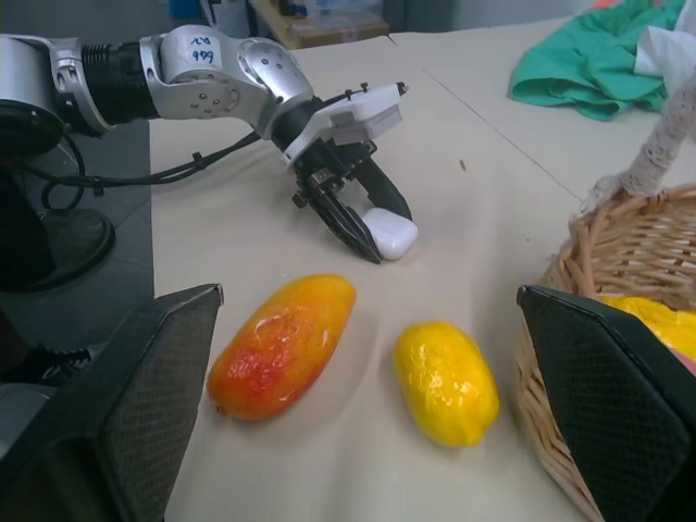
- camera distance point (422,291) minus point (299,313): 7.1 centimeters
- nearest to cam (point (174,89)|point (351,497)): point (351,497)
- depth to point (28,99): 27.1 centimeters
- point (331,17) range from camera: 119.5 centimeters
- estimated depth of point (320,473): 22.6 centimeters
